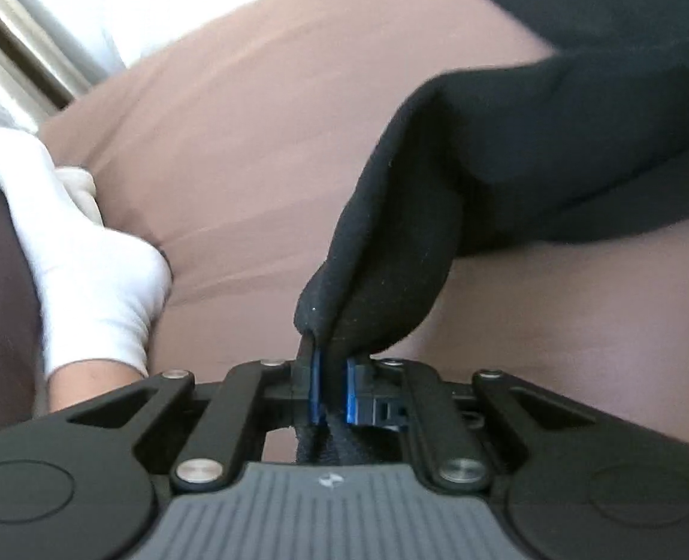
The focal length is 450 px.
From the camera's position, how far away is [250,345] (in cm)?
23.7

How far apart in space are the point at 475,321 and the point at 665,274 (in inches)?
4.20

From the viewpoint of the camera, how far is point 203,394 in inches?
3.82

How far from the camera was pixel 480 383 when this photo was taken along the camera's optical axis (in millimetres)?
99

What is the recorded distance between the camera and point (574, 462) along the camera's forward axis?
2.53 inches

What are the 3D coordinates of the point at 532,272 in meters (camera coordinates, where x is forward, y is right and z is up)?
(0.214, 0.096, 0.003)

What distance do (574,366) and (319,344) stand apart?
132mm

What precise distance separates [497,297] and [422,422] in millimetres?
149

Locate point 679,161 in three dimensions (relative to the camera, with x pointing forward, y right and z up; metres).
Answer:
(0.186, 0.183, 0.062)

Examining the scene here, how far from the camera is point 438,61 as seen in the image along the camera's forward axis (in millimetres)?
281

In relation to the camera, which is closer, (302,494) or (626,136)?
(302,494)

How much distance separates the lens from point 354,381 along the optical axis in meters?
0.114

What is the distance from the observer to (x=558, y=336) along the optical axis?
197mm

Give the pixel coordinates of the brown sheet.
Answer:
(263, 137)

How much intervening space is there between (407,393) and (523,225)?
0.149m

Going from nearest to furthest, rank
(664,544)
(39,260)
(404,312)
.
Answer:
(664,544) → (404,312) → (39,260)

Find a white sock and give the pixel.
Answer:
(95,275)

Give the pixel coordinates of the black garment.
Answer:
(532,167)

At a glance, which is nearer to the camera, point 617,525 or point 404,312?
point 617,525

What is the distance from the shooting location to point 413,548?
51 mm
